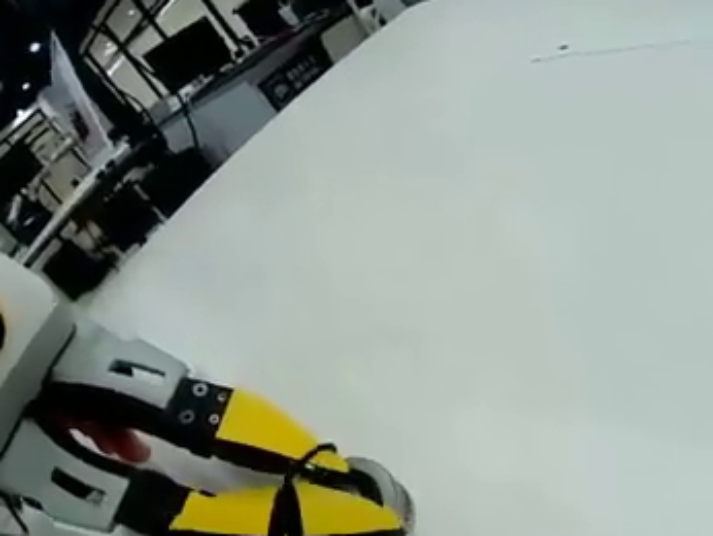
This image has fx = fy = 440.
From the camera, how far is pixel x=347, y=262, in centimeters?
~27.2 centimeters
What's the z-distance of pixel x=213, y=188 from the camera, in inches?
~22.3 inches
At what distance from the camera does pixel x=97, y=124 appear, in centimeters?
~58.6 centimeters
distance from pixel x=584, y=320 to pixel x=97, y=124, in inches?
~27.8 inches
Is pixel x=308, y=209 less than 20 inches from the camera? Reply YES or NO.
YES
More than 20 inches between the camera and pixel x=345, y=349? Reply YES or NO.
NO
